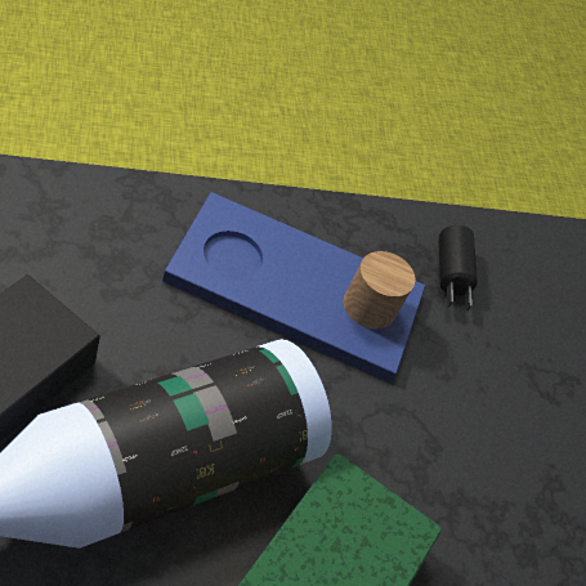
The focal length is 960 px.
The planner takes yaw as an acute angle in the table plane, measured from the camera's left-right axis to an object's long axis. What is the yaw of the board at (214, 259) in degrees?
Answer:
19 deg.
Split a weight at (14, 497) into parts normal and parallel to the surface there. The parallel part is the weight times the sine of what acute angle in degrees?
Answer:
37 deg.
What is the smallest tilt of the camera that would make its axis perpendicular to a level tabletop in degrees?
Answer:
40 deg.
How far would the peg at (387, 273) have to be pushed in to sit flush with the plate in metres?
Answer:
0.035 m.
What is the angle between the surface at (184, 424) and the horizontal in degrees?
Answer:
13 deg.
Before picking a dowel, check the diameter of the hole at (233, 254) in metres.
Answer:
0.040 m.
